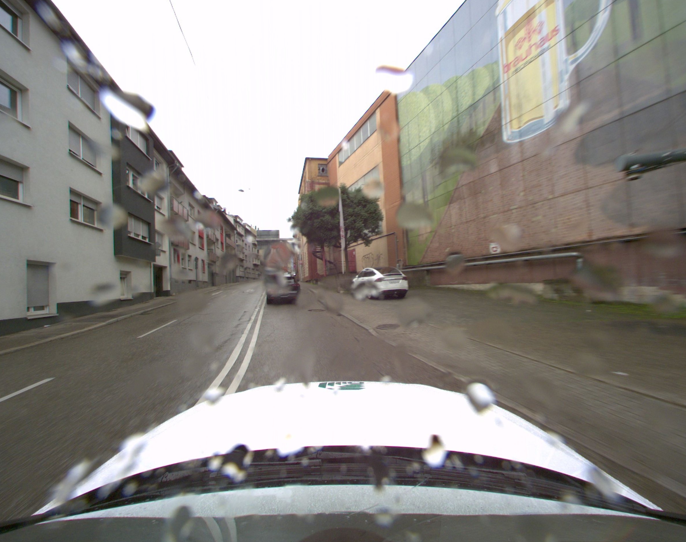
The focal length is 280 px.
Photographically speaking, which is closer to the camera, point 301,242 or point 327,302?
point 327,302

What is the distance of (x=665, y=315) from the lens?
895 cm

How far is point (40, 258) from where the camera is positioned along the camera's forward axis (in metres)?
9.98

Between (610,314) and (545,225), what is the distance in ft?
19.4

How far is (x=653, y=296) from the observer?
1039 cm

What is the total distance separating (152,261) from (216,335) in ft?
46.4

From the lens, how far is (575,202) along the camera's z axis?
12.7 meters

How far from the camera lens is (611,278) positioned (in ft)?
37.5

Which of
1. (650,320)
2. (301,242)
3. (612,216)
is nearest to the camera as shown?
(650,320)

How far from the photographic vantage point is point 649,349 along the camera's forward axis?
17.7 feet

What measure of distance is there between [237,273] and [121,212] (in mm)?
45633

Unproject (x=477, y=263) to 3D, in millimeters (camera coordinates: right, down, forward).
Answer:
(7965, -423, 16713)

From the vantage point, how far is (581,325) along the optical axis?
7.88 m

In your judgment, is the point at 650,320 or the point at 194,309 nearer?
the point at 650,320

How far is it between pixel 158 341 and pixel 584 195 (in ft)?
55.9

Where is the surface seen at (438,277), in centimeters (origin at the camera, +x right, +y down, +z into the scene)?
(681, 44, 2007)

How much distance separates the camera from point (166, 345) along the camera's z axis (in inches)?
263

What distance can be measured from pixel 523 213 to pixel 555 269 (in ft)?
10.8

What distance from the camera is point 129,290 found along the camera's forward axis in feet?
53.1

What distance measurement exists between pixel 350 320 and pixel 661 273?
36.9 feet

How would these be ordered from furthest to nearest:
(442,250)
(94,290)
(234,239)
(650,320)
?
(234,239) → (442,250) → (94,290) → (650,320)

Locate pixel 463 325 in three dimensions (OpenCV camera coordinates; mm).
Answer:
(3516, 1568, 8199)

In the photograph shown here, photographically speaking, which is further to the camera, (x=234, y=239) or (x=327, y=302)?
(x=234, y=239)
